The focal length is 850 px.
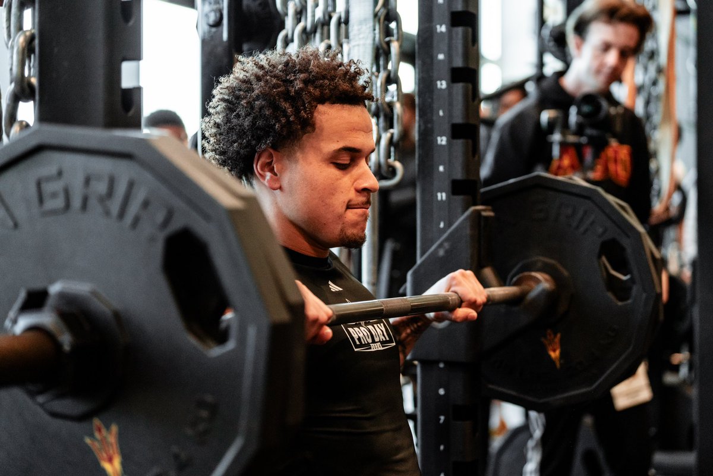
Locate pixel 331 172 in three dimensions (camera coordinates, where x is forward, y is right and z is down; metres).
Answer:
(1.21, -0.03, -0.09)

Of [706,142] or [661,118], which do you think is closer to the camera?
[706,142]

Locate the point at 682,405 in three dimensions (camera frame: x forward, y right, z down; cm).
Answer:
(374, 143, 73)

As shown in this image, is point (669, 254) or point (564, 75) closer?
point (564, 75)

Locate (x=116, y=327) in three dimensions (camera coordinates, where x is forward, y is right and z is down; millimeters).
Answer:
(710, -200, 74)

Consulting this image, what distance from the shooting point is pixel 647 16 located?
254 cm

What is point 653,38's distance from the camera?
380 centimetres

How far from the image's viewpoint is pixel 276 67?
50.1 inches

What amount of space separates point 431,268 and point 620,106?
119cm

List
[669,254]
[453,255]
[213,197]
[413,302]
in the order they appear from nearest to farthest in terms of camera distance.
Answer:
1. [213,197]
2. [413,302]
3. [453,255]
4. [669,254]

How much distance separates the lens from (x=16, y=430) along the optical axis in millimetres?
805

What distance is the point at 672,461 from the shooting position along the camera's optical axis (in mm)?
3438

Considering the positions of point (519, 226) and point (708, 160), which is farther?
point (708, 160)

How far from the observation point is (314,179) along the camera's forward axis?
3.97ft

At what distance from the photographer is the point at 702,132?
2.31 metres

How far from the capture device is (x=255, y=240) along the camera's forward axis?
65cm

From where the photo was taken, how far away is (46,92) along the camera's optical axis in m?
1.06

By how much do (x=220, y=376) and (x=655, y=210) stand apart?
9.16 feet

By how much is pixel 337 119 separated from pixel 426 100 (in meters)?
0.53

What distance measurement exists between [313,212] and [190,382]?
0.56 meters

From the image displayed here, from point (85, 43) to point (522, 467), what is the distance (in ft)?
7.71

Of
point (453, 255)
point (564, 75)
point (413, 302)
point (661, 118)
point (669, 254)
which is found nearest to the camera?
point (413, 302)

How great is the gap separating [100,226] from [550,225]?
4.19ft
